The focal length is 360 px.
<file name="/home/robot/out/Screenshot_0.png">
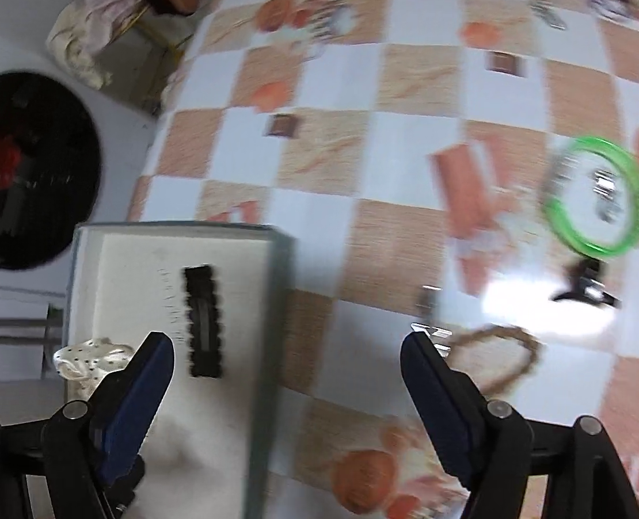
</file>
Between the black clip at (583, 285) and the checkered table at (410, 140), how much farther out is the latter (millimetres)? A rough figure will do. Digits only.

52

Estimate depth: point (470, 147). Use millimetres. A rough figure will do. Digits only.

208

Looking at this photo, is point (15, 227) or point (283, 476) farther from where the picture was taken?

point (15, 227)

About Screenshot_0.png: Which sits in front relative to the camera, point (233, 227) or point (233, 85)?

point (233, 227)

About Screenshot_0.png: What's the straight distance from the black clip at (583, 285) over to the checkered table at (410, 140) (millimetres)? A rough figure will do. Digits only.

147

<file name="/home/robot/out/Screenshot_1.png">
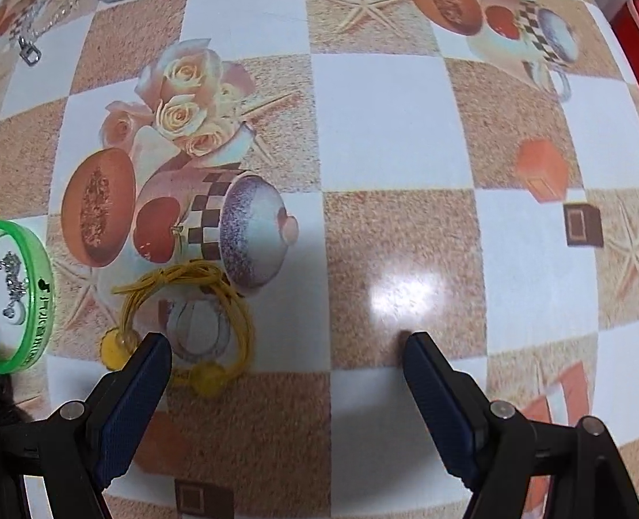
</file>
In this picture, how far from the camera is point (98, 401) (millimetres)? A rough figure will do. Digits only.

72

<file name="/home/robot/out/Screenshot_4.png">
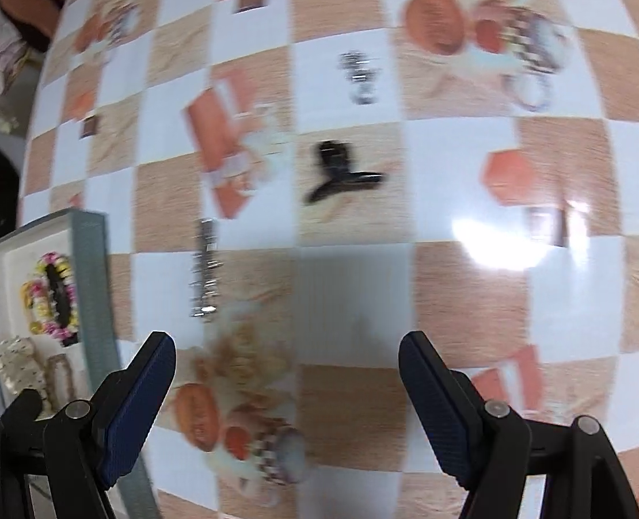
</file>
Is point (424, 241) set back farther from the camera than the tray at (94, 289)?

no

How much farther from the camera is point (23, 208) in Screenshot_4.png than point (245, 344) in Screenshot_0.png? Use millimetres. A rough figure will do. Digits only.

47

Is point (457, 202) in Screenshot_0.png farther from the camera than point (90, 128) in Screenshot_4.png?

no

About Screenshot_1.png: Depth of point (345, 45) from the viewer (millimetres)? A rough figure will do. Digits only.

140

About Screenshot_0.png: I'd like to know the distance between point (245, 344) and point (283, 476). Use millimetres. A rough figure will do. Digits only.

101

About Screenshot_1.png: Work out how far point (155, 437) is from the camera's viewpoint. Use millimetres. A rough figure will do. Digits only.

121

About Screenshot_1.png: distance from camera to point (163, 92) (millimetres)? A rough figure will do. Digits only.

137

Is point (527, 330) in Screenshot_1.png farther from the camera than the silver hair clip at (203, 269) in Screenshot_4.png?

no

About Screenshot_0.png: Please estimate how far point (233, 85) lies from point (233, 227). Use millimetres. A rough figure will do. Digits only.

147

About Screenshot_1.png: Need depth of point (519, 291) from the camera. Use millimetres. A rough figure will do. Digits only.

129

